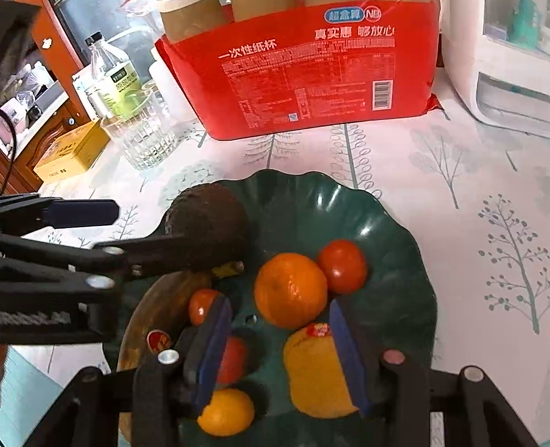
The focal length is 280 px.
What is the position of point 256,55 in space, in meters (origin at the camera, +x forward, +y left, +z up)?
(0.225, 0.017, 0.155)

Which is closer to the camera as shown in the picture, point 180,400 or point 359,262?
point 180,400

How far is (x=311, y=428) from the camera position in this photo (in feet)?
0.440

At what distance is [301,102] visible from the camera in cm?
27.6

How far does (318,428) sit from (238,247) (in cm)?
13.2

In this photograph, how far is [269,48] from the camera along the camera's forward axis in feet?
0.716

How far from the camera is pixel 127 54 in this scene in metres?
0.363

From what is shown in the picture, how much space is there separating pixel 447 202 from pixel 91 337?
257 millimetres

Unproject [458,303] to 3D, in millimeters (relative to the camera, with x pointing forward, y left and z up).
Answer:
(161, -130, -56)

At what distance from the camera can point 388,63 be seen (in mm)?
224

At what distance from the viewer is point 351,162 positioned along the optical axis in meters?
0.264

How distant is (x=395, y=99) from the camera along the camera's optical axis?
265mm

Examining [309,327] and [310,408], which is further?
[309,327]

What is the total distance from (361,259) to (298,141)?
0.175 m

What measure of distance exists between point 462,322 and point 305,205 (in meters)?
0.152

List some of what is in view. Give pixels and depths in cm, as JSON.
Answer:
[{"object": "green plate", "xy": [387, 251], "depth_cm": 18.0}]

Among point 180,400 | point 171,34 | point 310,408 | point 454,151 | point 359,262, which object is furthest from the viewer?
point 454,151

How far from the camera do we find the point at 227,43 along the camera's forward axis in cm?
21.2
